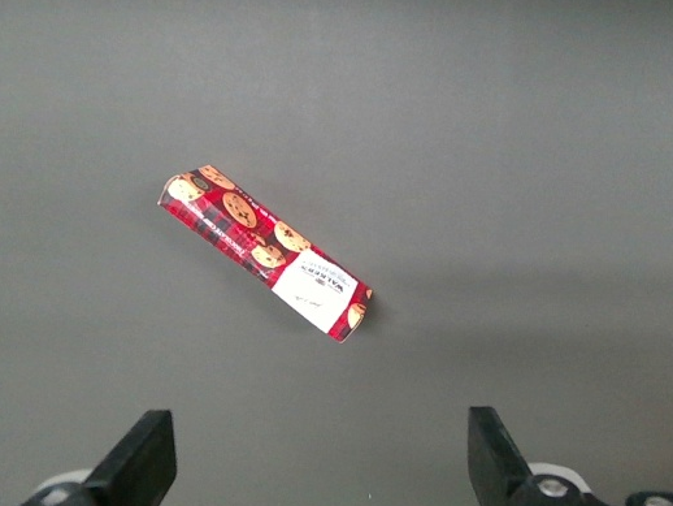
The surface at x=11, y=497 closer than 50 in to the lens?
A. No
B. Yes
B
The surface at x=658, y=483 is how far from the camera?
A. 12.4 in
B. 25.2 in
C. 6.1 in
B
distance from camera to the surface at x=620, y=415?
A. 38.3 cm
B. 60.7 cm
B
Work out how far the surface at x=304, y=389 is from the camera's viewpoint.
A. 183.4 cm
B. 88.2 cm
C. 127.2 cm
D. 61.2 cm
D
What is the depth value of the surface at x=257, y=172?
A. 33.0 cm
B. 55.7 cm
B
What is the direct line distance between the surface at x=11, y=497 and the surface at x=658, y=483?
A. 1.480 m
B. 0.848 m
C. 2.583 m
B
